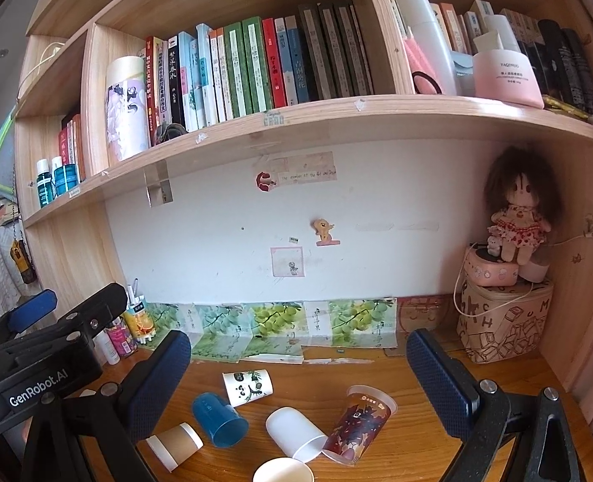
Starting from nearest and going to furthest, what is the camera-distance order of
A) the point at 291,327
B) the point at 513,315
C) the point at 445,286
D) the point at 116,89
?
the point at 116,89, the point at 513,315, the point at 445,286, the point at 291,327

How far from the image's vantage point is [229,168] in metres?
0.53

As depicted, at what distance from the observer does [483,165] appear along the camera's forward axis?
0.42m

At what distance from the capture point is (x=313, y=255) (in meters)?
0.55

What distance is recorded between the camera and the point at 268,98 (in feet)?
1.09

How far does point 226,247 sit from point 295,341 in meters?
0.28

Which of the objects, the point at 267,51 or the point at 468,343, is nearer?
the point at 267,51

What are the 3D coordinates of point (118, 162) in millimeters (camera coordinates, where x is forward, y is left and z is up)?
(274, 235, 107)

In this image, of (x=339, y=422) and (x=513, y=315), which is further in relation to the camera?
(x=513, y=315)

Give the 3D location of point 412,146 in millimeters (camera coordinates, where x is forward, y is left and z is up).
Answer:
(443, -220, 184)

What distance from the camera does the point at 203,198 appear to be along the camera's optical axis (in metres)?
0.56

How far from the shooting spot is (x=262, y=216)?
548 mm

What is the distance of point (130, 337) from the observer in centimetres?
60.4

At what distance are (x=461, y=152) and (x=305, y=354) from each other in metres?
0.55

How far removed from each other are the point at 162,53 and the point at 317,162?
14.40 inches

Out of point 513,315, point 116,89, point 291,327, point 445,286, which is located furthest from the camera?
point 291,327

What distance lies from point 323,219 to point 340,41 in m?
0.33

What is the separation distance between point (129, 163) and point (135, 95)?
0.393 ft

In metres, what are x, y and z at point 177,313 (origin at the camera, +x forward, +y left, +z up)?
(0.680, 0.346, -0.206)

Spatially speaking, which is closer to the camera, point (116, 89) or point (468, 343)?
point (116, 89)

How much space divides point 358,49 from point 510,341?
22.96 inches

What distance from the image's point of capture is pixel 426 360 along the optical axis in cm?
8.7

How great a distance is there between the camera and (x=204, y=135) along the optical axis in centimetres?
21.9
